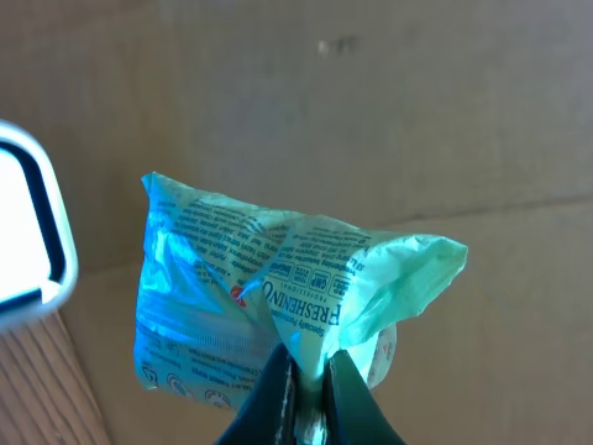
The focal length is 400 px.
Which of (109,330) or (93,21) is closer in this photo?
(93,21)

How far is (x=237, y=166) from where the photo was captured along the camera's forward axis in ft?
0.768

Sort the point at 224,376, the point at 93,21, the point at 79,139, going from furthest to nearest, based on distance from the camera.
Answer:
1. the point at 79,139
2. the point at 93,21
3. the point at 224,376

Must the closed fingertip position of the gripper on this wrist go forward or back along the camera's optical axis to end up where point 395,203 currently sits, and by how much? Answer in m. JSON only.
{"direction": "forward", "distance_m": 0.122}

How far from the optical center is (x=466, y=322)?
0.743 ft

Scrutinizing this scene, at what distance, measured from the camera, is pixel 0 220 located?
0.172m

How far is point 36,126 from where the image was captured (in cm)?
26.0

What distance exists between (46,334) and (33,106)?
15.0 centimetres

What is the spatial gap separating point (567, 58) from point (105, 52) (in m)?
0.243

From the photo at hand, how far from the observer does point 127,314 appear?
0.932ft

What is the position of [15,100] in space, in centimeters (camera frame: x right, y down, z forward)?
(-17.8, -7.7, 25.8)

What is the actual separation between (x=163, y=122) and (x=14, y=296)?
118 millimetres

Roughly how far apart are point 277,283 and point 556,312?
19.0cm

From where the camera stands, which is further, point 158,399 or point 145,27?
point 158,399

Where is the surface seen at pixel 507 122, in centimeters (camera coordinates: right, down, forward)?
(10.4, -4.9, 19.2)

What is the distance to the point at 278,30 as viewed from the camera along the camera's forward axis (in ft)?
0.679

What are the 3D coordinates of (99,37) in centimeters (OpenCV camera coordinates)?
(-11.3, -10.6, 23.2)

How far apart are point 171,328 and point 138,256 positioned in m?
0.166

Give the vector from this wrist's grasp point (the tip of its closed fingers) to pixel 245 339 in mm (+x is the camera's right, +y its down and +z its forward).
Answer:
(-16, -4, 10)

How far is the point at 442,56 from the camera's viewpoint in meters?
0.191

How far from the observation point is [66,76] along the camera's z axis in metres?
0.245

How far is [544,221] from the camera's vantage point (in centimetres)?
20.0

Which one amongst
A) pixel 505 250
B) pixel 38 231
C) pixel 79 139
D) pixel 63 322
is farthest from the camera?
pixel 63 322

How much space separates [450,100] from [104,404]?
320 mm

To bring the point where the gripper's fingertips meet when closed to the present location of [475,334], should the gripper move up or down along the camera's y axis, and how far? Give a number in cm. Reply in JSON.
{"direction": "down", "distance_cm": 3.0}

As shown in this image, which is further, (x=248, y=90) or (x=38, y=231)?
(x=248, y=90)

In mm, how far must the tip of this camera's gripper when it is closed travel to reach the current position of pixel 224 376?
28
